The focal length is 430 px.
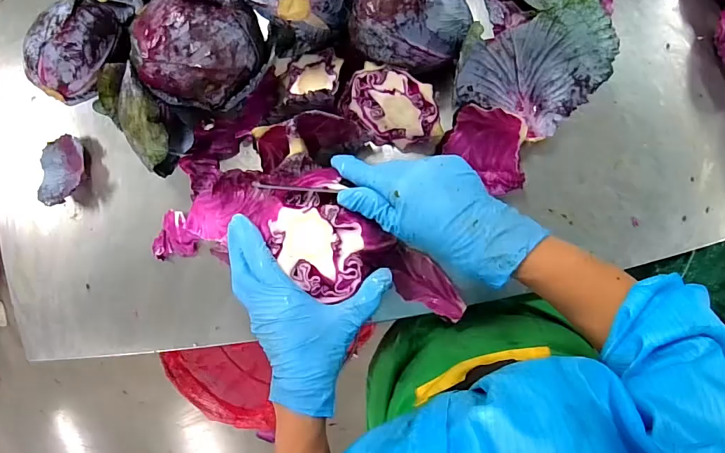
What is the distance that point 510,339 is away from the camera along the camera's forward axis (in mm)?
412

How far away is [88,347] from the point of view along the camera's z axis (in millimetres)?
557

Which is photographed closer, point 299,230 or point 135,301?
point 299,230

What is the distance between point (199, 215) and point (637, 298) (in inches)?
17.73

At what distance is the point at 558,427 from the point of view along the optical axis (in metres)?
0.213

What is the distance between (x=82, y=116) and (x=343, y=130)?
0.413m

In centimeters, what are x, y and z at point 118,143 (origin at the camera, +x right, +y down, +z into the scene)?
(-34.1, -12.2, 53.1)

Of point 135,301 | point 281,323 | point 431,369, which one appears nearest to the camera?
point 281,323

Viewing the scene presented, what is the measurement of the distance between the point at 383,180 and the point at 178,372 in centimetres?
59.7

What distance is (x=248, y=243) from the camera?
355 mm

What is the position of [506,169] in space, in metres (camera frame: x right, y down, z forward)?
(0.157, -0.062, 0.447)

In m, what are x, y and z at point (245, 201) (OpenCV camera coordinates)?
(-0.131, -0.029, 0.474)

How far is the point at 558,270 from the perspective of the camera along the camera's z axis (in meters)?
0.308

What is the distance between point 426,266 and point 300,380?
0.195m

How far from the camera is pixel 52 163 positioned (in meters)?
0.531

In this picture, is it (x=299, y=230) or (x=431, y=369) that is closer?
(x=299, y=230)

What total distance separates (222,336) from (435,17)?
44.8cm

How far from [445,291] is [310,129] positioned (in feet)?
0.728

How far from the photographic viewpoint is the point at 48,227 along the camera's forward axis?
55.4 cm

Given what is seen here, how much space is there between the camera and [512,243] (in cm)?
31.1

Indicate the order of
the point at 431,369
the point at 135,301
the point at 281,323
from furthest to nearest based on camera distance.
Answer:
1. the point at 135,301
2. the point at 431,369
3. the point at 281,323

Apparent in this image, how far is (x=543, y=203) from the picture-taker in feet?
1.490
